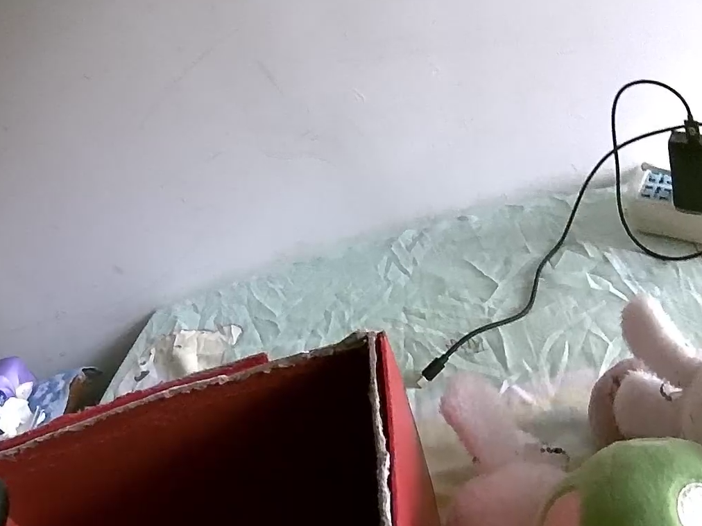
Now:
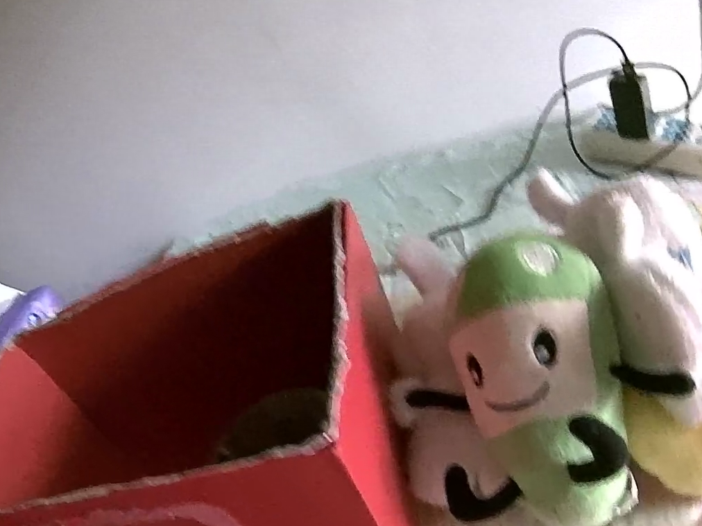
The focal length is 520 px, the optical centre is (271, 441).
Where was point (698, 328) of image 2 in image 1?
out of view
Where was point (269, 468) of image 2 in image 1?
out of view
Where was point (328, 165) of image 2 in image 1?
[332, 228]
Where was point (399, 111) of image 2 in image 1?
[417, 167]
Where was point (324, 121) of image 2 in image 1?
[329, 177]
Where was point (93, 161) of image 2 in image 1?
[65, 216]
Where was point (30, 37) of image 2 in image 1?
out of view
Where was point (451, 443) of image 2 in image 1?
out of view
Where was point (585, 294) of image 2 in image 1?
out of view
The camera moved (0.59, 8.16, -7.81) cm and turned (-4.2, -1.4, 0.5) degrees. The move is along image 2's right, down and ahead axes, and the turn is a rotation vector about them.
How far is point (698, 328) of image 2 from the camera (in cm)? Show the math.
In image 1: out of view, so can't triangulate
Estimated depth ≈ 13.4 cm
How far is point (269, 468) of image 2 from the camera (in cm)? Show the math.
In image 1: out of view, so can't triangulate
Estimated depth ≈ 17.2 cm
